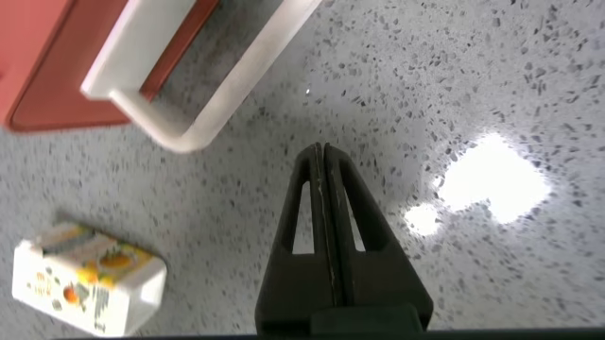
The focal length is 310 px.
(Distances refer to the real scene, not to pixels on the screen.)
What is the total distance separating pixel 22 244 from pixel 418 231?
0.24m

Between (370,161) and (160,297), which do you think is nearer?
(370,161)

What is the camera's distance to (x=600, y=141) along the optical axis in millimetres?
143

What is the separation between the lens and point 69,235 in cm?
20.3

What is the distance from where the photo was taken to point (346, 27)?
0.16 metres

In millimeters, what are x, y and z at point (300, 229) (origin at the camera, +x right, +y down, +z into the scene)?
(2, 36, 184)

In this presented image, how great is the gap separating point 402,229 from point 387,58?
3.66 inches

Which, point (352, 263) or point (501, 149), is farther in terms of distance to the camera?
point (501, 149)

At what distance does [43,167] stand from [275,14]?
0.687 feet

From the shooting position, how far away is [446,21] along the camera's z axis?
14.8 centimetres

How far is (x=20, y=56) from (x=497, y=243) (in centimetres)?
23.0

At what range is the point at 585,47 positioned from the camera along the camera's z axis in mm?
138

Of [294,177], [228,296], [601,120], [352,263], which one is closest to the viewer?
[352,263]

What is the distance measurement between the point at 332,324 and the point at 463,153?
0.435ft

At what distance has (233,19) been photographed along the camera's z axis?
0.558ft

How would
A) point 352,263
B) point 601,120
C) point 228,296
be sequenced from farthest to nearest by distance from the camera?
1. point 228,296
2. point 601,120
3. point 352,263

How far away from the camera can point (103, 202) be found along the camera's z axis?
0.21m

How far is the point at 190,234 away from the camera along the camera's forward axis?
0.664 feet

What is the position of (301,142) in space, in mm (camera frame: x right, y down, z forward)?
(3, -15, 175)

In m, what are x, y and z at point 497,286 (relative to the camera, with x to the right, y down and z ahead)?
(0.111, 0.065, 0.166)

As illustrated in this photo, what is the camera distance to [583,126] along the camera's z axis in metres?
0.14

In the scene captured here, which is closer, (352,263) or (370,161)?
(352,263)

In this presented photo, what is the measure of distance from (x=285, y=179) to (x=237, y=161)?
0.03 meters
